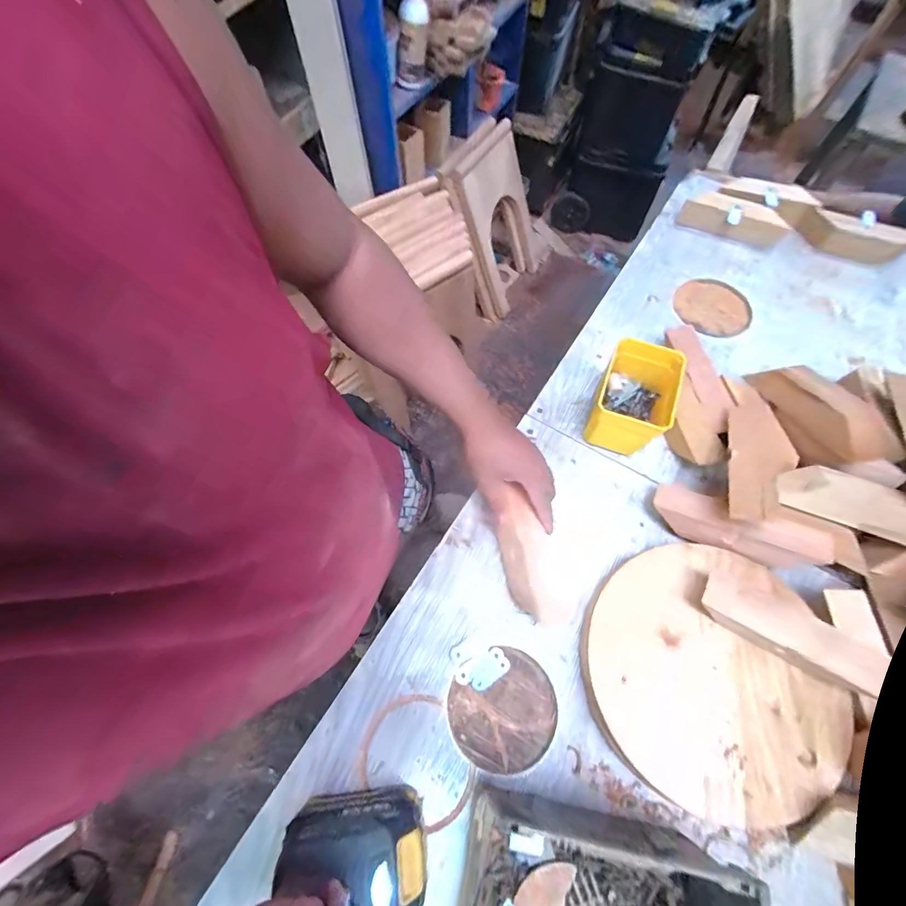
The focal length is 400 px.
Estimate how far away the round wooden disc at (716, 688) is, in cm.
39.6
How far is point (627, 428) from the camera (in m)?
0.467
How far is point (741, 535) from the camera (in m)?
0.420
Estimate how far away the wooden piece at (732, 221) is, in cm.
65.5
